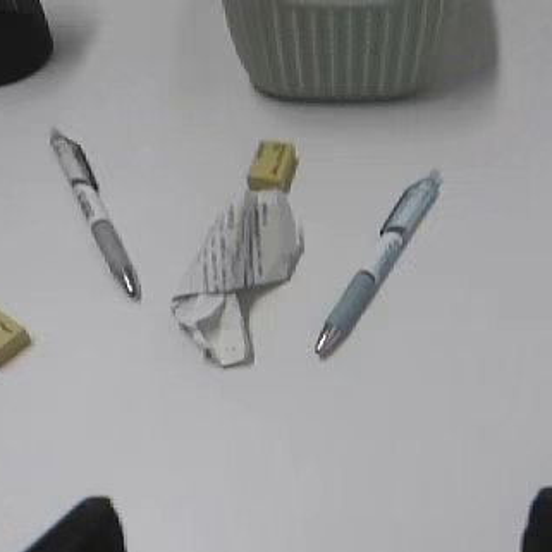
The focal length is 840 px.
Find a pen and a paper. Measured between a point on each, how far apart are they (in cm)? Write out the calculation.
Pen: pixel (420, 198), depth ≈ 46.4 cm
Paper: pixel (251, 250), depth ≈ 42.2 cm
Offset across the image ≈ 9.5 cm
Depth offset = 46.4 − 42.2 = 4.2 cm
Straight-line distance = √(offset across the image² + depth offset²) = √(9.5² + 4.2²) = 10.4 cm
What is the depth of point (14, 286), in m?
0.44
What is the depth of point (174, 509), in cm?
36.4
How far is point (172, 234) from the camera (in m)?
0.46
